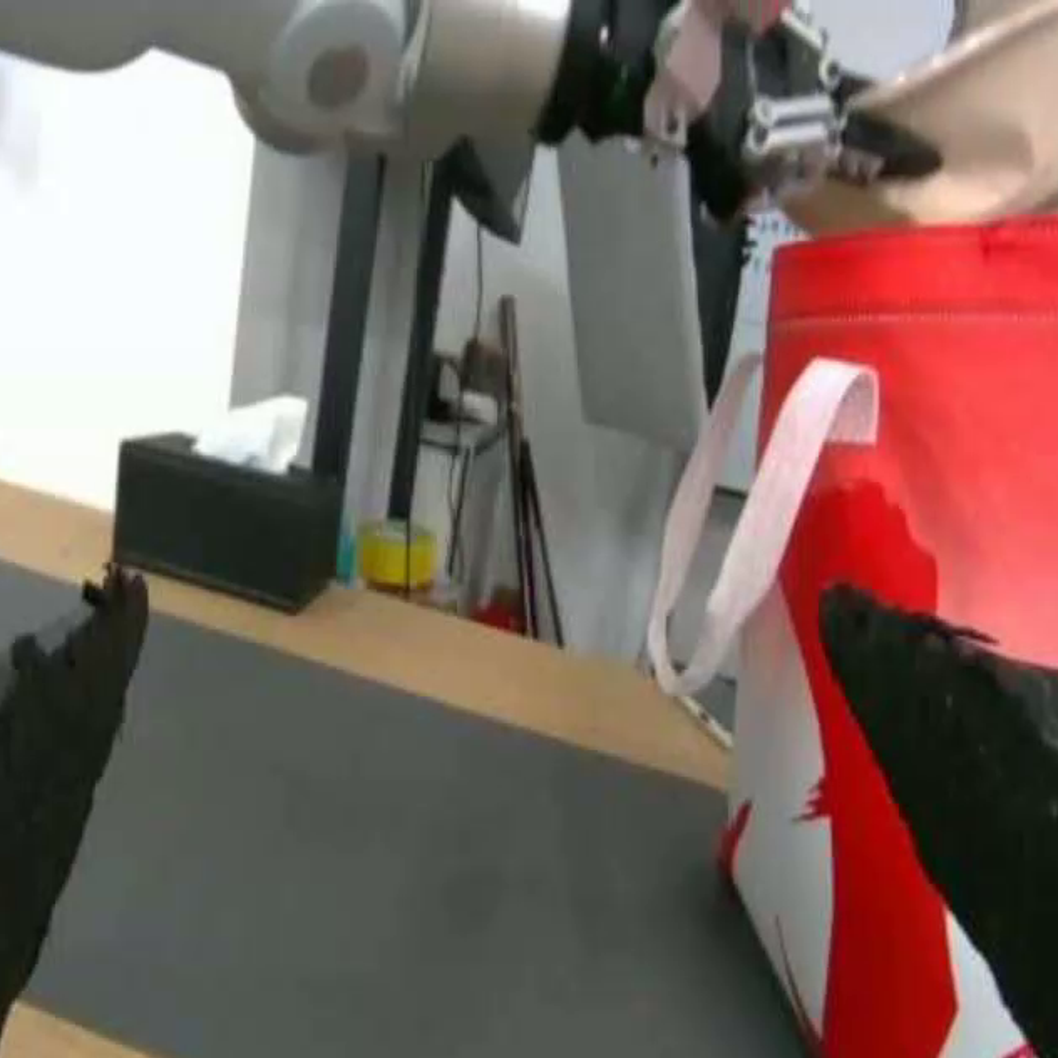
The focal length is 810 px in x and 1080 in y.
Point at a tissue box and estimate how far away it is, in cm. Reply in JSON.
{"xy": [246, 533], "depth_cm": 76.5}
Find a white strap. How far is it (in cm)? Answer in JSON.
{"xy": [832, 407], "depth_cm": 29.9}
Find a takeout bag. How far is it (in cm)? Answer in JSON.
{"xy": [988, 441], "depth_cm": 27.7}
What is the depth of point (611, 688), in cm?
78.7
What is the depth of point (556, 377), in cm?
305.8
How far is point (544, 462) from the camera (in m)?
3.124
